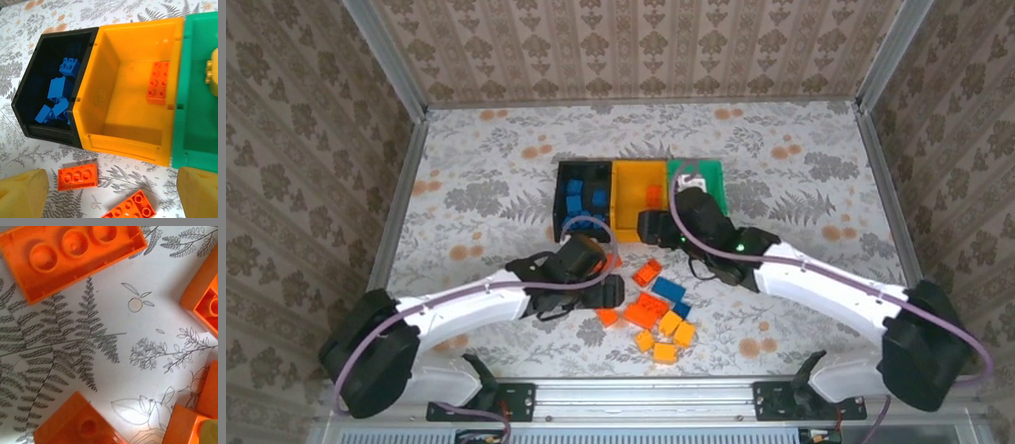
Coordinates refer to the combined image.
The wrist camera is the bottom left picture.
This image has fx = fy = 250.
Prompt: How far is the spot at 43,282 from me, looking through this camera (mm)? Digits only.
Response: 109

Prompt: Depth to the spot at 131,244, please. (in mm) Digits only.
Response: 124

Prompt: the depth at the spot at 37,413 (mm)? Digits only.
Response: 121

Prompt: i need the depth for the spot at 159,291
(in mm) Digits only.
Response: 143

Prompt: What's the z-distance of the spot at 162,327 from the camera (mm)? Digits only.
Response: 145

